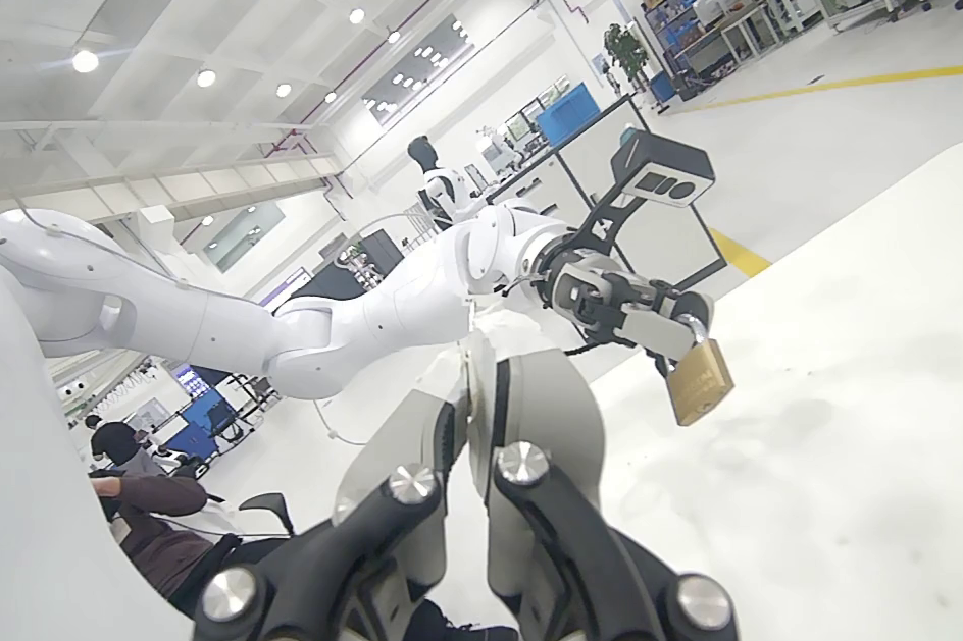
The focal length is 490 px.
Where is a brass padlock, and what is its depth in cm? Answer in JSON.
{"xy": [700, 380], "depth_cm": 28.0}
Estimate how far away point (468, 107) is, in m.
6.054
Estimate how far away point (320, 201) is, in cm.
573.7
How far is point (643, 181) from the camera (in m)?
0.346
